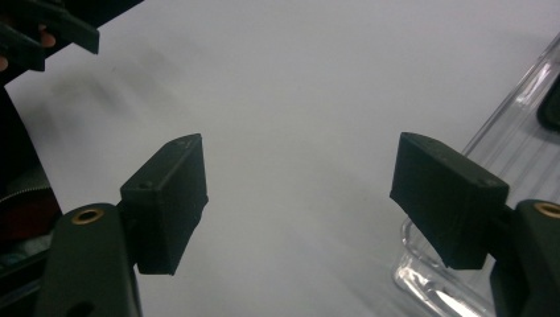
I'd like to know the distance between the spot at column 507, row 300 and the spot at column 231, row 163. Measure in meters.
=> approx 0.22 m
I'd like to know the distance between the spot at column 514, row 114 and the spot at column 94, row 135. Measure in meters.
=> approx 0.41 m
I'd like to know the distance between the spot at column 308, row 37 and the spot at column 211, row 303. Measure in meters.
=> approx 0.29 m
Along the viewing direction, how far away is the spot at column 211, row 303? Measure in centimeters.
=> The camera is 19 cm from the spot at column 211, row 303.
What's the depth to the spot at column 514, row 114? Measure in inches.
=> Roughly 9 in.
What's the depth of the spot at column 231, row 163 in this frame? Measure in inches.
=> That's 10 in.
